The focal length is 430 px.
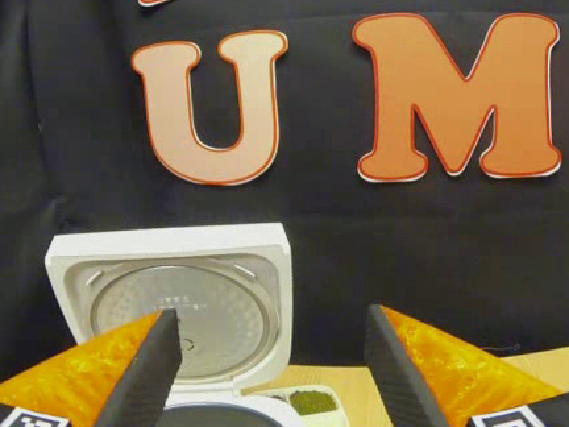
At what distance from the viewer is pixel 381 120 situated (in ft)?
2.14

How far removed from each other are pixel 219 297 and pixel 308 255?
0.40 meters

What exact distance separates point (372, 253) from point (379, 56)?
38.6 cm

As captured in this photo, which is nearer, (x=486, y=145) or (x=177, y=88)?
(x=486, y=145)

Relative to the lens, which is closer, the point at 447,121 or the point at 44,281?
the point at 447,121

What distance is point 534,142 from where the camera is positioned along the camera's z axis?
60.2cm

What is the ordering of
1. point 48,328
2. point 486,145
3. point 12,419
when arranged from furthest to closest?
1. point 48,328
2. point 486,145
3. point 12,419

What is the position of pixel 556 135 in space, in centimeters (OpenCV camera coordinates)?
(45.9, -12.8, 59.1)

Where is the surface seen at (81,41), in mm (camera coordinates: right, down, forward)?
(-460, -422, 789)

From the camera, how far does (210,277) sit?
1.253 ft

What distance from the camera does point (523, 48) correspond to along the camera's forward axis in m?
0.55

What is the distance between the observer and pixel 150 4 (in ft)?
2.35

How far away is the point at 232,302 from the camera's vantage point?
40.0 centimetres

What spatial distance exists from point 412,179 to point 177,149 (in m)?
0.45

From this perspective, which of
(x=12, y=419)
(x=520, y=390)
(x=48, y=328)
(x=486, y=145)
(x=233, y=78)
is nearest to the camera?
(x=12, y=419)

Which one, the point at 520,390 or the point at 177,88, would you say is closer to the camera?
the point at 520,390

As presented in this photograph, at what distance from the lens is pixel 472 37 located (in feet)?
1.87

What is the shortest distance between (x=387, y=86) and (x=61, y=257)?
54.3cm

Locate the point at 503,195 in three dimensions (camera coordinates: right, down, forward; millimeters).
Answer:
(371, -21, 647)

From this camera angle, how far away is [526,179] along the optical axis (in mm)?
629

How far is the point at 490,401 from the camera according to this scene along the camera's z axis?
0.09 meters

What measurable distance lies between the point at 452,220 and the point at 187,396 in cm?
51.4

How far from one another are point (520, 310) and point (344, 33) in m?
0.66
